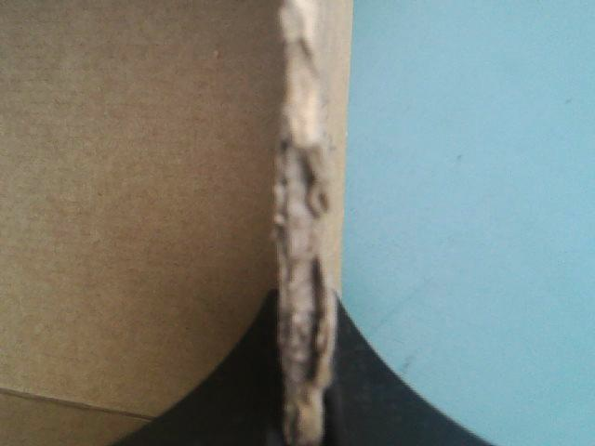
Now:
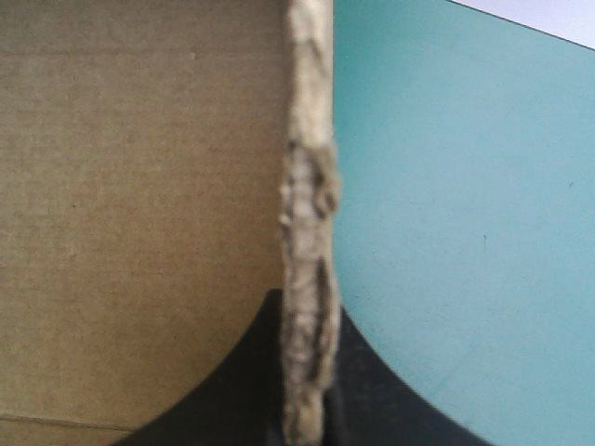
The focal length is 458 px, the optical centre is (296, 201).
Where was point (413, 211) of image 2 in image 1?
[377, 124]
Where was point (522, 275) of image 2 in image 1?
[489, 206]
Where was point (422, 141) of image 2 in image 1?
[397, 38]
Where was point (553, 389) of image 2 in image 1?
[504, 330]
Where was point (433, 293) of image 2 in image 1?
[389, 220]
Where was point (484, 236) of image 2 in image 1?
[454, 159]
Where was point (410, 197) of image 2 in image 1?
[375, 107]
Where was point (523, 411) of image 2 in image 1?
[470, 350]
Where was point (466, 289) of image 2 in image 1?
[425, 218]
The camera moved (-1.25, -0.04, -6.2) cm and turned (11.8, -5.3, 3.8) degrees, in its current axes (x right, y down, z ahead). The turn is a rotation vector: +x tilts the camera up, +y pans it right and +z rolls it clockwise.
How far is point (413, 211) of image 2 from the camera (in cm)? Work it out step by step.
In image 1: (377, 124)
Lens distortion: small
Without the rotation = (377, 124) rotated by (-11.8, 5.3, -3.8) degrees = (418, 212)
Shift in x = 418 - 413 = 5 px, too small to triangulate
Depth ≈ 38.3 cm
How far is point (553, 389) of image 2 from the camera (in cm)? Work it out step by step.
In image 1: (504, 330)
Lens distortion: small
Without the rotation = (504, 330) rotated by (-11.8, 5.3, -3.8) degrees = (591, 432)
Shift in y = 432 - 389 = 43 px
Pixels from centre = 432 - 201 = 231 px
Depth = (focal length * move down - pixels from centre * move ahead) / shift = (458 * (-0.04) - 231 * (-6.2)) / 43 = (-18.32 - (-1432.2)) / 43 = 1413.88 / 43 = 32.9 cm
